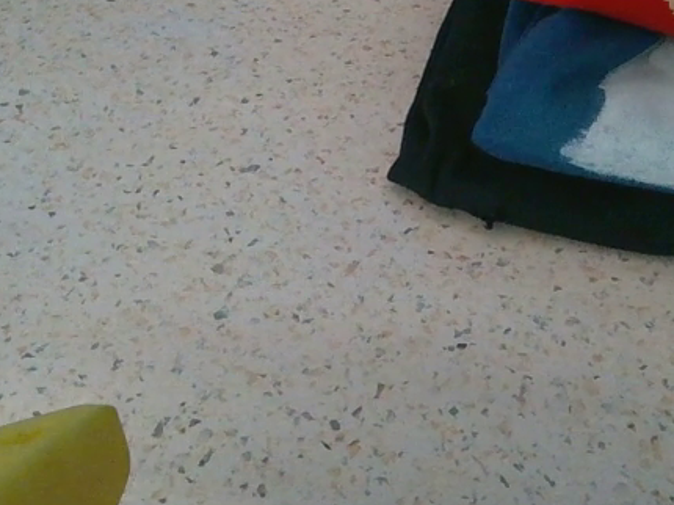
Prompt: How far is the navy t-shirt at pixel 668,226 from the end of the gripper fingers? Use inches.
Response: around 5.5 inches

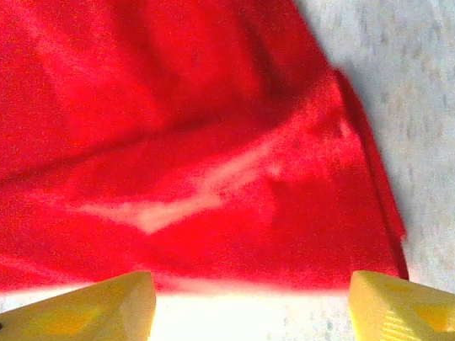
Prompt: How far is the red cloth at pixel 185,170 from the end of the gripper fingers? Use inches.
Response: around 4.5 inches

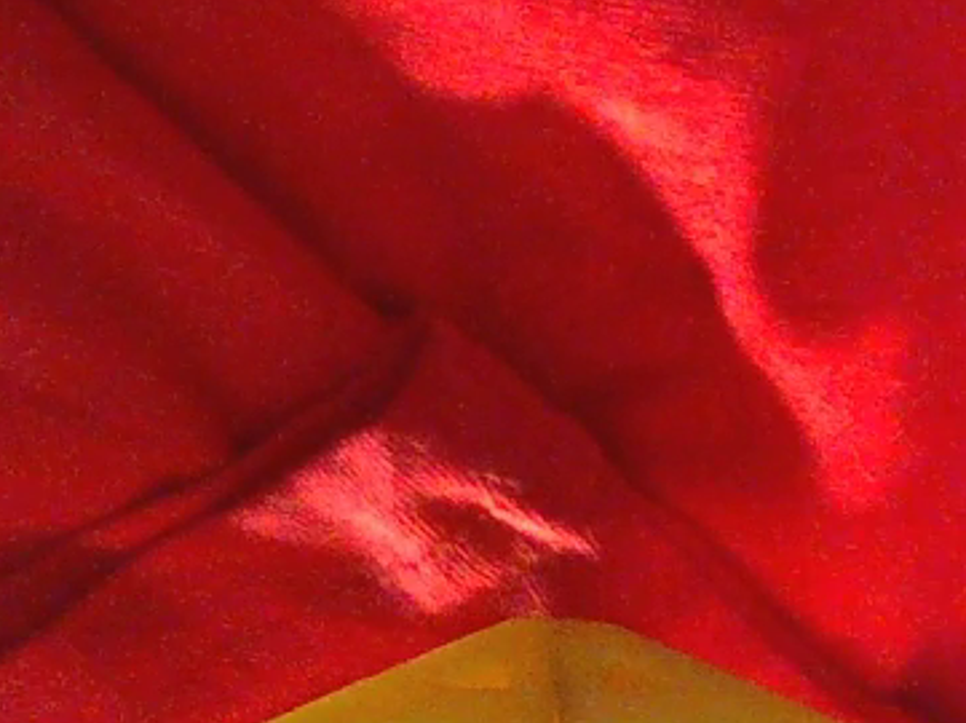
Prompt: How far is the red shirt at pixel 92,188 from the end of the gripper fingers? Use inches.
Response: around 2.3 inches

